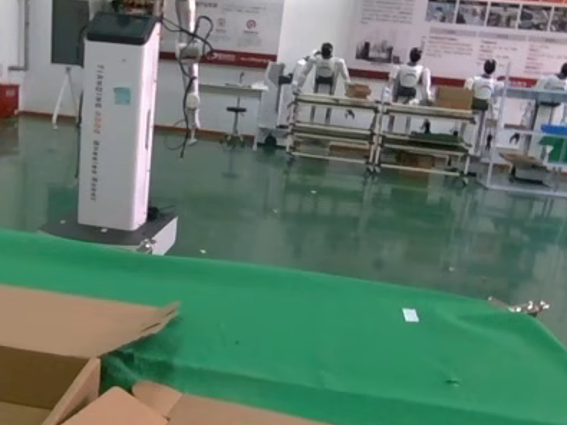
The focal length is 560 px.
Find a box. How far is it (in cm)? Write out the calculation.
Position in the image: (450, 98)
Opposite edges: (436, 95), (472, 100)
Apparent span = sqrt((472 - 436)^2 + (100 - 95)^2) = 36 px
Actual span ≈ 34.4 cm
Distance = focal length * actual span / apparent span = 560 * 34.4 / 36 = 535.1 cm
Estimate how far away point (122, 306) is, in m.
0.658
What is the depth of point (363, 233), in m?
3.857
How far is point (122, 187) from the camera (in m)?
2.565
